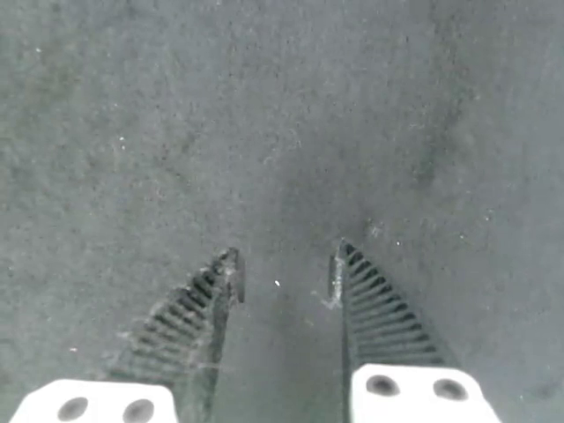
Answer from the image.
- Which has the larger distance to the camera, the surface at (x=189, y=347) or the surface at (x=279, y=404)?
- the surface at (x=279, y=404)
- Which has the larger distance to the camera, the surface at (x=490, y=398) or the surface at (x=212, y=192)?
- the surface at (x=490, y=398)
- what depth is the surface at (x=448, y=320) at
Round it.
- approximately 19 centimeters
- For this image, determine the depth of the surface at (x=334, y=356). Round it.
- approximately 18 centimeters
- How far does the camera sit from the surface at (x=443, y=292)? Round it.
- approximately 19 centimeters
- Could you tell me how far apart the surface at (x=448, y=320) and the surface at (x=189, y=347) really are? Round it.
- approximately 14 centimeters
